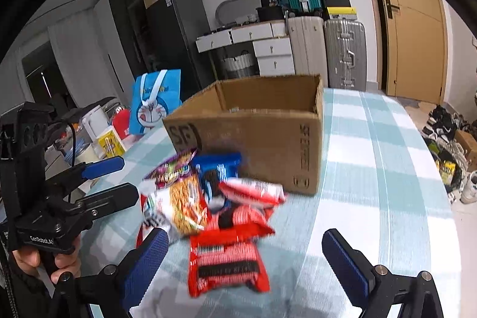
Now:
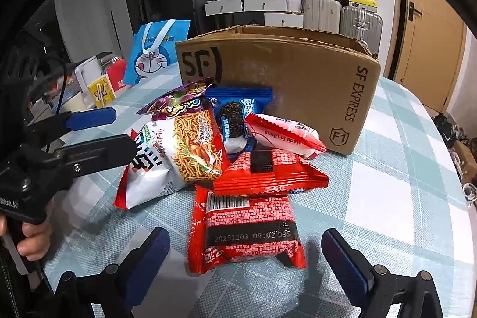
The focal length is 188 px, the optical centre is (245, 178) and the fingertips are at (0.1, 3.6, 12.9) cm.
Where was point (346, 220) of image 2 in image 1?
[307, 252]
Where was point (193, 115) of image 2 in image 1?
[183, 182]
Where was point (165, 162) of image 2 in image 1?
[167, 222]
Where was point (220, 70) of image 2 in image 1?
[199, 141]
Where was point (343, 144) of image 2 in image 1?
[306, 187]
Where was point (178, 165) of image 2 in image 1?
[175, 224]
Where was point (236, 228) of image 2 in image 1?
[215, 266]
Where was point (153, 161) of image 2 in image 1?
[158, 221]
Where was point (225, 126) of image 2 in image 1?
[208, 188]
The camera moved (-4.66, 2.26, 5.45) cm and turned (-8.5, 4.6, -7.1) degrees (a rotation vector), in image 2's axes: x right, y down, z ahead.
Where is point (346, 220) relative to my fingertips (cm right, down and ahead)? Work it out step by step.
Same point in image 1: (307, 252)
Lens distortion: too large to triangulate
Depth ≈ 15.0 cm
Right of the camera ≈ 9.1 cm
Down from the camera ≈ 3.8 cm
Offset = (right, down, depth) - fingertips = (9.1, 3.8, 15.0) - (0.1, 3.6, 12.9) = (9.0, 0.2, 2.1) cm
Between the fingers? no
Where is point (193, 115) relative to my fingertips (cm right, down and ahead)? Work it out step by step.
Same point in image 1: (183, 182)
Lens distortion: too large to triangulate
Depth ≈ 16.5 cm
Right of the camera ≈ -4.9 cm
Down from the camera ≈ -5.9 cm
Offset = (right, down, depth) - fingertips = (-4.9, -5.9, 16.5) - (0.1, 3.6, 12.9) = (-5.0, -9.5, 3.6) cm
Between the fingers? no
